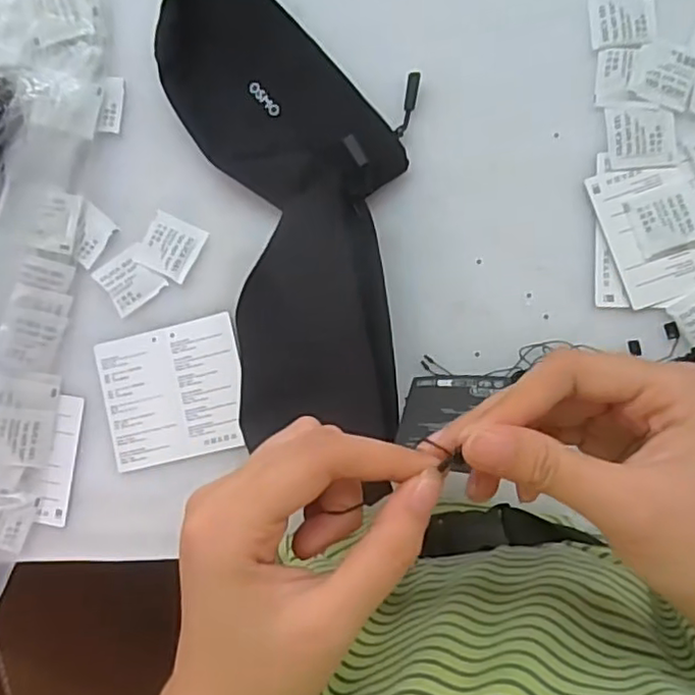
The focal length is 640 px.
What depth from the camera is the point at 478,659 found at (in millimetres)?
234

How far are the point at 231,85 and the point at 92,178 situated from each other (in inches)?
4.67

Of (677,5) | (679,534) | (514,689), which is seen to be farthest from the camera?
(677,5)

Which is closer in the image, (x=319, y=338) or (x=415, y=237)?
(x=319, y=338)

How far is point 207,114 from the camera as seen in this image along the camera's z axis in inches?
16.76

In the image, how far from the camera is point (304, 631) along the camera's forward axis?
0.650 feet

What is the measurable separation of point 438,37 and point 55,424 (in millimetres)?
369

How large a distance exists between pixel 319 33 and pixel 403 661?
0.38 metres

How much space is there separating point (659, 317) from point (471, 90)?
19.0 centimetres

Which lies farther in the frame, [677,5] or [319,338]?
[677,5]

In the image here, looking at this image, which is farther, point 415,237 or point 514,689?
point 415,237

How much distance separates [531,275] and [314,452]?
0.26 meters

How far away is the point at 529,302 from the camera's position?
416 millimetres

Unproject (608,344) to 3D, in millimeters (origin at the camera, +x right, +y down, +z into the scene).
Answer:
(165, -2, 408)

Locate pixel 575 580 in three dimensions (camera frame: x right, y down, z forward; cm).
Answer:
(10.5, 10.7, 29.7)

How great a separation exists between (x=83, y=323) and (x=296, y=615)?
316mm

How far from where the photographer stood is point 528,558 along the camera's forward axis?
12.55 inches

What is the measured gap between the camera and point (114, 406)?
1.453ft

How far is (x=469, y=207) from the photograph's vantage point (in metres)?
0.42

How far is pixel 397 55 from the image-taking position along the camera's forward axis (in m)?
0.43

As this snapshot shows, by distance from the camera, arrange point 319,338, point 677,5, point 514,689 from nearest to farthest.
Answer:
point 514,689 → point 319,338 → point 677,5

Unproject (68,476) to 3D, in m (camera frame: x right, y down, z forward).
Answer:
(-0.193, 0.089, 0.447)

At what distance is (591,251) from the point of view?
41.3 centimetres
